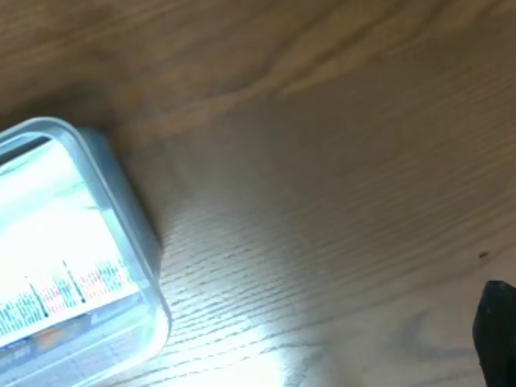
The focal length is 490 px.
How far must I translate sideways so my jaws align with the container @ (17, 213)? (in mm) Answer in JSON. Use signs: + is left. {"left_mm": 120}
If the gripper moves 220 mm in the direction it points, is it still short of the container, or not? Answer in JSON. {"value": false}
